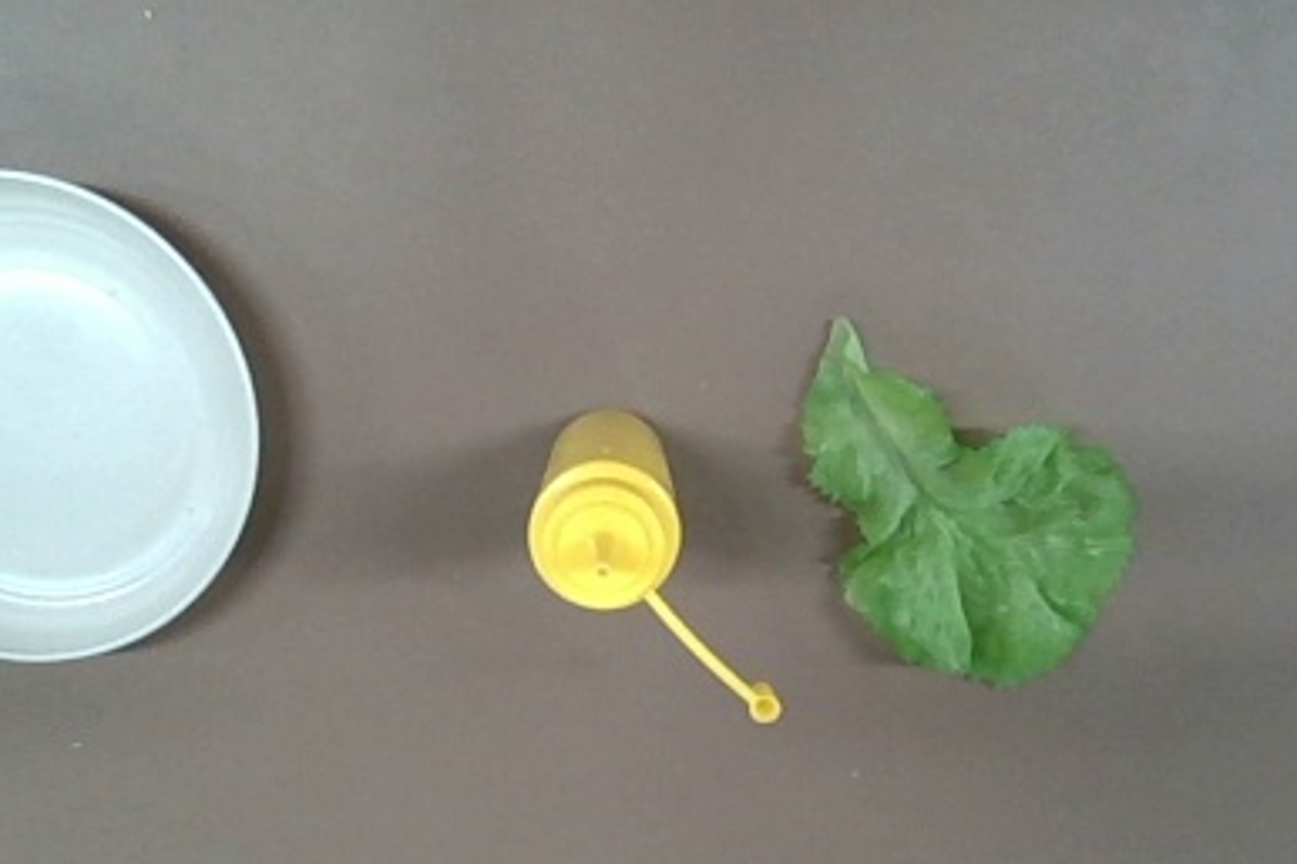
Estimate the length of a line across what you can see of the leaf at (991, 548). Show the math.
Physical span ≈ 14.0 cm
Endpoints: (812, 458), (1100, 603)
Span in pixels = √((1100 - 812)² + (603 - 458)²) = 322 px
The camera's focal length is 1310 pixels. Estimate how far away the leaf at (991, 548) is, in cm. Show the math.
Depth = focal length × physical span / span in pixels = 1310 × 14.0 / 322 = 57.0 cm
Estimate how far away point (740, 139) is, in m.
0.516
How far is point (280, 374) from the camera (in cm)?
53.7
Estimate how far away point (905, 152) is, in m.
0.516
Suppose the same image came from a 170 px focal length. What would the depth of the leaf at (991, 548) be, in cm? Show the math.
Depth = focal length × physical span / span in pixels = 170 × 14.0 / 322 = 7.4 cm
